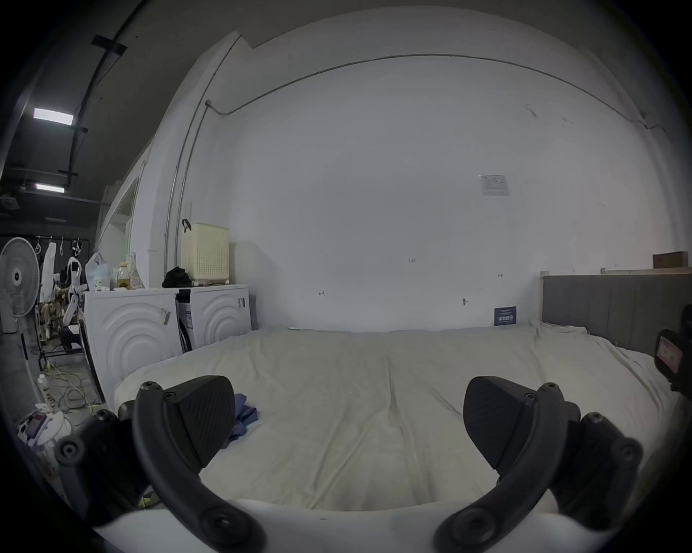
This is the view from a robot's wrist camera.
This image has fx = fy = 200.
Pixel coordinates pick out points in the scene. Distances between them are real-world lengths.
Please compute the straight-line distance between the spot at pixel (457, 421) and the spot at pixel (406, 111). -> 193cm
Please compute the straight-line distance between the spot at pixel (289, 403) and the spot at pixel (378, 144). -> 165cm
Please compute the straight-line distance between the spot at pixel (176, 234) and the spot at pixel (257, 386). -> 188cm
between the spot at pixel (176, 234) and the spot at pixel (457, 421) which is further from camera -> the spot at pixel (176, 234)
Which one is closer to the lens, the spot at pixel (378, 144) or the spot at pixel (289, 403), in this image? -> the spot at pixel (289, 403)
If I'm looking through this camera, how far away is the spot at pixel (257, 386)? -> 58cm
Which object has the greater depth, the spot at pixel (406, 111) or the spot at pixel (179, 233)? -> the spot at pixel (179, 233)
